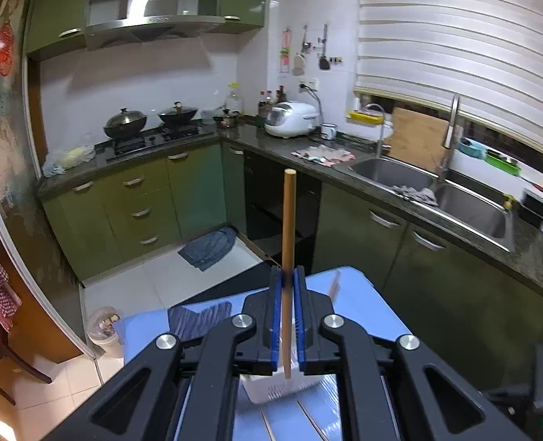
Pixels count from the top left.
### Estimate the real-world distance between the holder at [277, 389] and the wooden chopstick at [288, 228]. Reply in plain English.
The holder at [277, 389] and the wooden chopstick at [288, 228] are 0.30 meters apart.

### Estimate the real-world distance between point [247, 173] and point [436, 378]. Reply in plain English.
Measured in 3D, the distance from point [247, 173] to point [436, 378] is 1.46 meters.

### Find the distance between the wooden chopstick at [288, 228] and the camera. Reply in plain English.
In this image, the depth of the wooden chopstick at [288, 228] is roughly 0.14 meters.

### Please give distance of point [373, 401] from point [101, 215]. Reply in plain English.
The estimated distance from point [101, 215] to point [373, 401] is 1.62 meters.

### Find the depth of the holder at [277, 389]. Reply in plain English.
The holder at [277, 389] sits 0.30 meters from the camera.

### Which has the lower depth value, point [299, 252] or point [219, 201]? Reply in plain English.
Between point [299, 252] and point [219, 201], the one more in the foreground is point [299, 252].

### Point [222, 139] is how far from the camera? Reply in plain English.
Seen from the camera, point [222, 139] lies at a depth of 1.55 meters.

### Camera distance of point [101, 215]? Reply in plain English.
The estimated depth of point [101, 215] from the camera is 1.24 meters.

